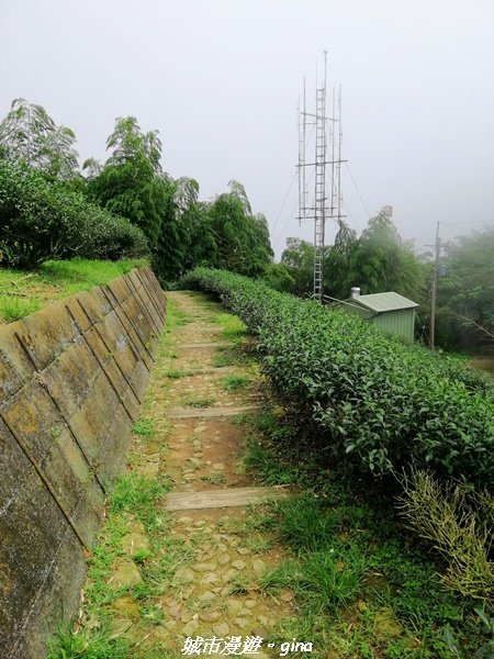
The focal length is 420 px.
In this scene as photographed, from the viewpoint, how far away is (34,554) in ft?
6.63

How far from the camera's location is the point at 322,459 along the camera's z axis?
148 inches

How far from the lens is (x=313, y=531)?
2.87 meters

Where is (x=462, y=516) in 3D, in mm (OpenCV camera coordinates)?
(1262, 1095, 2459)

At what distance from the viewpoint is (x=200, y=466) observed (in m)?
3.93

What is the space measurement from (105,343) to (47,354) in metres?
1.60

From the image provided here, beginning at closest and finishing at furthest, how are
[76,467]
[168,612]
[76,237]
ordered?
[168,612]
[76,467]
[76,237]

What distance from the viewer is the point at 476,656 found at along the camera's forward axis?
1736 mm

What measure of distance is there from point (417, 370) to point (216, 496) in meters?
1.98

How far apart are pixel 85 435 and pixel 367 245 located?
22.1 m

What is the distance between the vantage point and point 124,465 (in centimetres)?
368

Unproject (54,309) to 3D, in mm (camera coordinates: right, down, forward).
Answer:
(-1678, -177, 3662)

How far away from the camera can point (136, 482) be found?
346 centimetres

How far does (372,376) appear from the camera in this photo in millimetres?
3355

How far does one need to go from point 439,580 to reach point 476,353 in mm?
25197

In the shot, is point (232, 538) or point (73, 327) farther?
point (73, 327)

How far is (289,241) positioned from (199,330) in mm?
19659

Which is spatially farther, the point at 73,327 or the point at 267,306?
the point at 267,306

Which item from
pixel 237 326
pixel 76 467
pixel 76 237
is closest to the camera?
pixel 76 467

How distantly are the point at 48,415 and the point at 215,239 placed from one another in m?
20.6

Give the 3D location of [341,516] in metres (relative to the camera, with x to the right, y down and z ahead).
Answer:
(0.68, 1.33, 2.99)

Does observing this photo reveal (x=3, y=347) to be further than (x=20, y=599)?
Yes

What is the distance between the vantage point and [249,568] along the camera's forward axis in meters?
2.67
